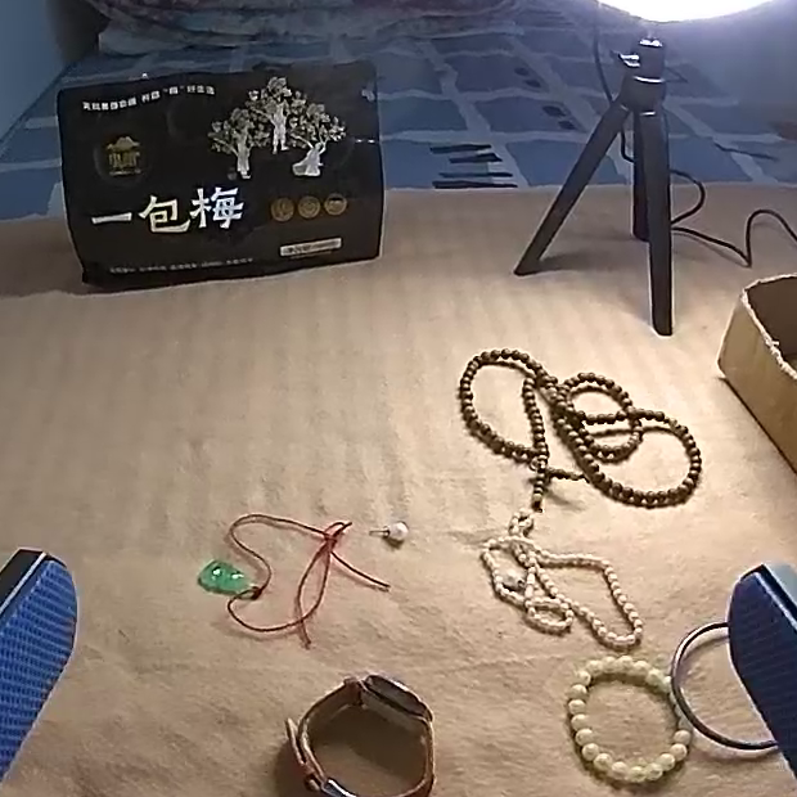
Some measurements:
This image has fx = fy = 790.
Give the green pendant's coordinates in the camera frame, in mm, with axes x right, y down, z forward. (-83, 117, 369)
Compute the position of the brown-strap watch relative to the camera in mm. Axis convention: x right, y down, z forward. (-13, 170, 299)
